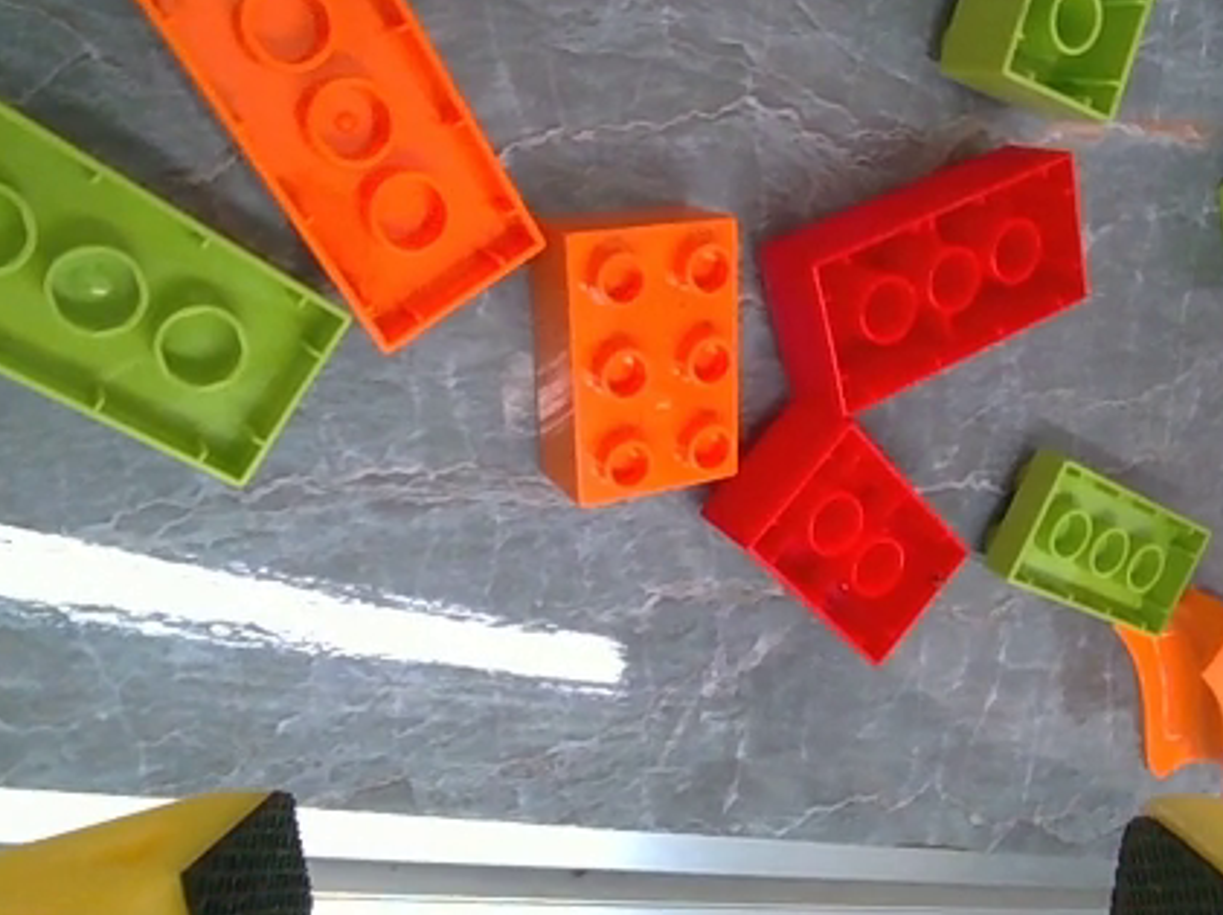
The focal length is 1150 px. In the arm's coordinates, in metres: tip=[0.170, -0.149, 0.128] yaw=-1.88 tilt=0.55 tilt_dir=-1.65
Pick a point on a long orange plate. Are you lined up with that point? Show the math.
Long orange plate: pixel (332, 103)
Where the gripper would land: (348, 435)
Gap right in the image ~ 0.001 m
Gap up in the image ~ 0.055 m
Image right, in the arm's axes = (cos(yaw), sin(yaw)) = (cos(-1.88), sin(-1.88)) = (-0.304, -0.953)
Image up, in the arm's axes = (-sin(yaw), cos(yaw)) = (0.953, -0.304)
Move = gap right * image right + gap up * image up = 0.001 * (-0.304, -0.953) + 0.055 * (0.953, -0.304) = (0.052, -0.018) m
Target = tip + move = (0.170, -0.149) + (0.052, -0.018) = (0.222, -0.167) m
Distance to move = sqrt(0.052**2 + (-0.018)**2) = 0.055 m
Lined up (within 0.02 m)? 0.055 >= 0.02, so no
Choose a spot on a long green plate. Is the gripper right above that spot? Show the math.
Long green plate: pixel (59, 268)
Where the gripper would land: (348, 435)
Gap right in the image ~ -0.039 m
Gap up in the image ~ 0.036 m
Image right, in the arm's axes = (cos(yaw), sin(yaw)) = (cos(-1.88), sin(-1.88)) = (-0.304, -0.953)
Image up, in the arm's axes = (-sin(yaw), cos(yaw)) = (0.953, -0.304)
Move = gap right * image right + gap up * image up = -0.039 * (-0.304, -0.953) + 0.036 * (0.953, -0.304) = (0.046, 0.026) m
Target = tip + move = (0.170, -0.149) + (0.046, 0.026) = (0.216, -0.123) m
Distance to move = sqrt(0.046**2 + 0.026**2) = 0.053 m
Lined up (within 0.02 m)? 0.053 >= 0.02, so no
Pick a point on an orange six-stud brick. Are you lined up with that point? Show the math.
Orange six-stud brick: pixel (637, 358)
Where the gripper would land: (348, 435)
Gap right in the image ~ 0.043 m
Gap up in the image ~ 0.013 m
Image right, in the arm's axes = (cos(yaw), sin(yaw)) = (cos(-1.88), sin(-1.88)) = (-0.304, -0.953)
Image up, in the arm's axes = (-sin(yaw), cos(yaw)) = (0.953, -0.304)
Move = gap right * image right + gap up * image up = 0.043 * (-0.304, -0.953) + 0.013 * (0.953, -0.304) = (-0.001, -0.045) m
Target = tip + move = (0.170, -0.149) + (-0.001, -0.045) = (0.169, -0.194) m
Distance to move = sqrt((-0.001)**2 + (-0.045)**2) = 0.045 m
Lined up (within 0.02 m)? 0.045 >= 0.02, so no
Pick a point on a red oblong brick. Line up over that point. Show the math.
Red oblong brick: pixel (919, 277)
Where the gripper would land: (348, 435)
Gap right in the image ~ 0.103 m
Gap up in the image ~ 0.018 m
Image right, in the arm's axes = (cos(yaw), sin(yaw)) = (cos(-1.88), sin(-1.88)) = (-0.304, -0.953)
Image up, in the arm's axes = (-sin(yaw), cos(yaw)) = (0.953, -0.304)
Move = gap right * image right + gap up * image up = 0.103 * (-0.304, -0.953) + 0.018 * (0.953, -0.304) = (-0.014, -0.104) m
Target = tip + move = (0.170, -0.149) + (-0.014, -0.104) = (0.156, -0.253) m
Distance to move = sqrt((-0.014)**2 + (-0.104)**2) = 0.105 m
Lined up already (within 0.02 m)? 0.105 >= 0.02, so no
